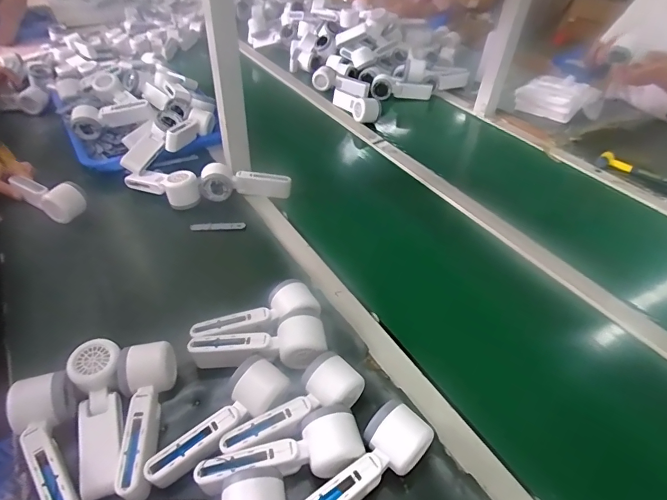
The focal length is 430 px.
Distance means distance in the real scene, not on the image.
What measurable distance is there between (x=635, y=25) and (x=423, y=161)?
0.749 metres

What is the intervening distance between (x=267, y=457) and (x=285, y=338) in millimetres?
143

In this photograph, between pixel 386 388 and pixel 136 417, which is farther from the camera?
pixel 386 388

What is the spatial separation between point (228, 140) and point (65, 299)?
38.3cm

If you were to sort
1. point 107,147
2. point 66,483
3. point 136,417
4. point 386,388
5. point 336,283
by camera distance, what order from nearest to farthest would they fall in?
point 66,483, point 136,417, point 386,388, point 336,283, point 107,147

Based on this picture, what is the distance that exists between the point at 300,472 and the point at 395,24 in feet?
4.432

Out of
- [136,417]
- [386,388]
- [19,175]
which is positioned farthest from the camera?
[19,175]

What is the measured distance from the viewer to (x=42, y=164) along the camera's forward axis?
2.872 feet

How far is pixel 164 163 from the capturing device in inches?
33.73

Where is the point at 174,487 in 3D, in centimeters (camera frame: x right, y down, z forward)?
(-16.7, 25.0, 44.3)

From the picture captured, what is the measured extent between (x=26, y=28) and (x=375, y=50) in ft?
3.386

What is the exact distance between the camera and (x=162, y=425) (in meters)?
0.485

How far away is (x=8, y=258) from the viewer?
673mm

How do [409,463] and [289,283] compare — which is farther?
[289,283]

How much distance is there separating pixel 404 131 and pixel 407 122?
31 millimetres

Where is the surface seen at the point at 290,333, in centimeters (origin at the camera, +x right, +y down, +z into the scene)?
(-5.5, 10.5, 53.3)

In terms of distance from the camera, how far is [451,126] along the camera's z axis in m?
1.293

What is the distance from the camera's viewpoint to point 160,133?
843mm

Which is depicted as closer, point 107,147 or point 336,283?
point 336,283

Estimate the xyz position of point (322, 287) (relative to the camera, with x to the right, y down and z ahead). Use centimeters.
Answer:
(-1.8, 5.8, 65.8)

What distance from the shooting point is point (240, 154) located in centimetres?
81.8

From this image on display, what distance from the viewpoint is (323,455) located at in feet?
1.422

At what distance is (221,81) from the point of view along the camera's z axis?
2.367 feet
